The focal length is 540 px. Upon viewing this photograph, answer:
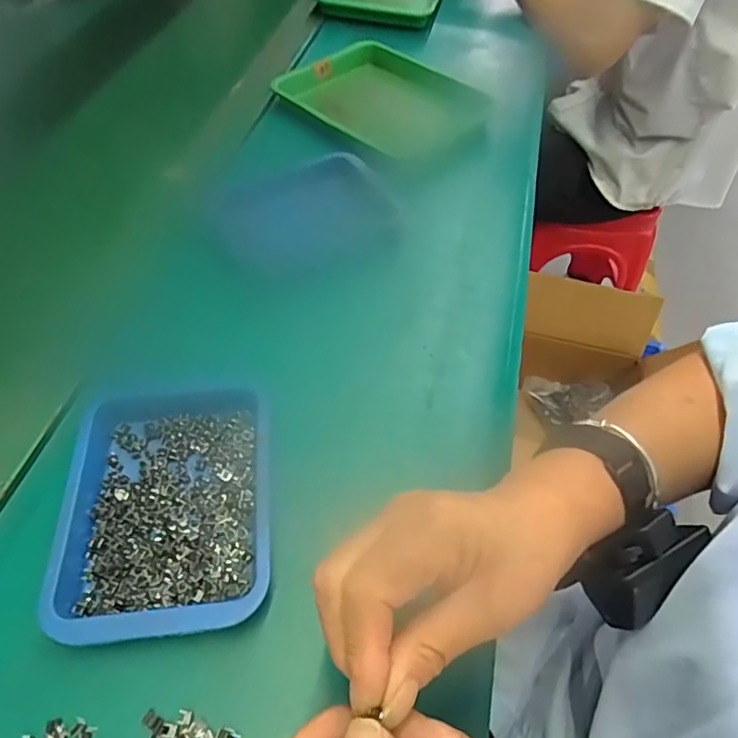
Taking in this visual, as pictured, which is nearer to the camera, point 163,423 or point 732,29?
point 163,423

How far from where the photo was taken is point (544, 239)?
1089 millimetres

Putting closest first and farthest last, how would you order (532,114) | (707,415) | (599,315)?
(707,415) → (532,114) → (599,315)

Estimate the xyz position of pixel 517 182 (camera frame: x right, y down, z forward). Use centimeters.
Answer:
(14.7, -18.6, 54.0)

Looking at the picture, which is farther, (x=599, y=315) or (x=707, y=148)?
(x=599, y=315)

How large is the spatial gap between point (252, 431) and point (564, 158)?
2.705ft

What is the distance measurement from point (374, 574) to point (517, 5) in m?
0.87

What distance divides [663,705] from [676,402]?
0.15 meters

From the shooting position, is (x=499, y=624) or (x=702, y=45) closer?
(x=499, y=624)

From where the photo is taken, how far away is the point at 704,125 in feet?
2.71

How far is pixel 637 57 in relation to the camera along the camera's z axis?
2.622 ft

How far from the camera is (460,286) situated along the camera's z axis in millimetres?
460

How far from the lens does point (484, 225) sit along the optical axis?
502 millimetres

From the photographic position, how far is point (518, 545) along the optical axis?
0.712ft

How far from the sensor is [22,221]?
1.36 m

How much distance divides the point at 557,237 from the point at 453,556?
100.1 centimetres

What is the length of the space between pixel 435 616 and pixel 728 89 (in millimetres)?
920

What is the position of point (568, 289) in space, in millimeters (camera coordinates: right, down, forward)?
(388, -155, 1057)

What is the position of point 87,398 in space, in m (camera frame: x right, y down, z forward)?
(-0.197, 0.020, 0.380)

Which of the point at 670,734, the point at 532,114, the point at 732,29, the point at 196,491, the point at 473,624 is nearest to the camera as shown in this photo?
the point at 473,624

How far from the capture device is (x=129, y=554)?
1.025 ft

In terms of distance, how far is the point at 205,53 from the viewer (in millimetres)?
1138

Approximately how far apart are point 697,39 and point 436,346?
69.7cm
